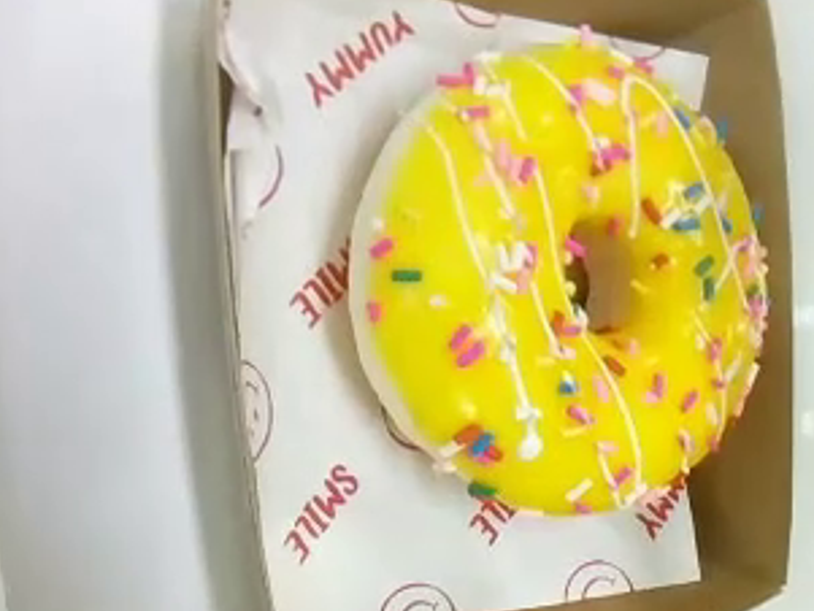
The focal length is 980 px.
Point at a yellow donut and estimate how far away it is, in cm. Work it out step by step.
Location: (547, 160)
Edges: (459, 74), (650, 486)
Size in pixels = √((650 - 459)² + (486 - 74)²) = 454 px
Actual size ≈ 8.6 cm
Depth = focal length · actual size / size in pixels = 980 · 8.6 / 454 = 18.6 cm
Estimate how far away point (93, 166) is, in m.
0.159
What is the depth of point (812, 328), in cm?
27.6
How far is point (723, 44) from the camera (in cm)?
21.4
